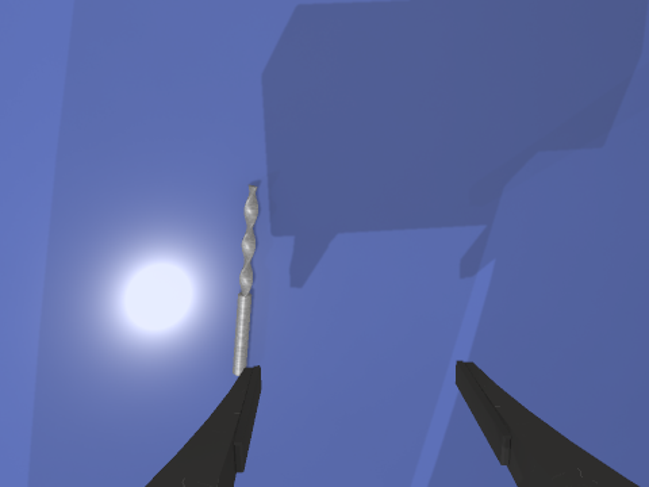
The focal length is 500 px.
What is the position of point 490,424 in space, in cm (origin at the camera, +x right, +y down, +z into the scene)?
(3.6, 4.0, 10.9)

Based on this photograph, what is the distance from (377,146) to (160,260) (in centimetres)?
8.2

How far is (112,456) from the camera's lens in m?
0.184

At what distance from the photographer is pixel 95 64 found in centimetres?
15.0

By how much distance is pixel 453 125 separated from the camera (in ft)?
0.532

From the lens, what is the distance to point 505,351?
184 millimetres

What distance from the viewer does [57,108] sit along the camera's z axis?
0.152 metres

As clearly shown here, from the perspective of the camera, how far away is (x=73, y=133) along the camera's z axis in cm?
15.5

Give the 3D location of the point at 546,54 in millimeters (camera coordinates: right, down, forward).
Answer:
(71, -60, 159)

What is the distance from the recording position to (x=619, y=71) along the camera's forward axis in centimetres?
16.2

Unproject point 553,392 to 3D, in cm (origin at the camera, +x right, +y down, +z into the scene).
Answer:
(8.7, 5.7, 19.0)

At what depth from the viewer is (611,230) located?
0.175m

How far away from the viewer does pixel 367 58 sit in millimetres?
155

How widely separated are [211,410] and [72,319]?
0.058 meters

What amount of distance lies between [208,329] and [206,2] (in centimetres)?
10.5

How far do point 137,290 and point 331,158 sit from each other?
7.9cm
